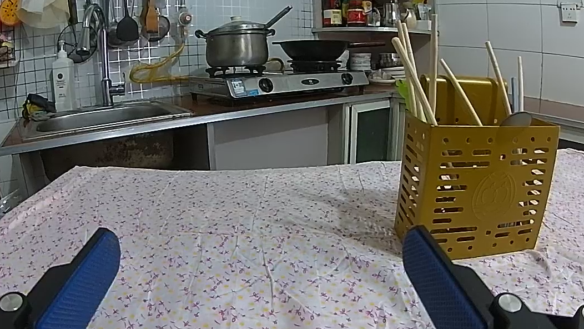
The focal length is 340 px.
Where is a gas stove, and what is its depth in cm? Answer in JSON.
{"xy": [273, 82], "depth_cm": 120.3}
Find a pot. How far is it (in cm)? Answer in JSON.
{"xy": [238, 42], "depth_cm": 123.3}
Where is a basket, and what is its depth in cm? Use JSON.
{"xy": [476, 185], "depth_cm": 25.2}
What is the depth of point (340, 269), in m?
0.28
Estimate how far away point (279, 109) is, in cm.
111.6
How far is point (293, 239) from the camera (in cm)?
32.7
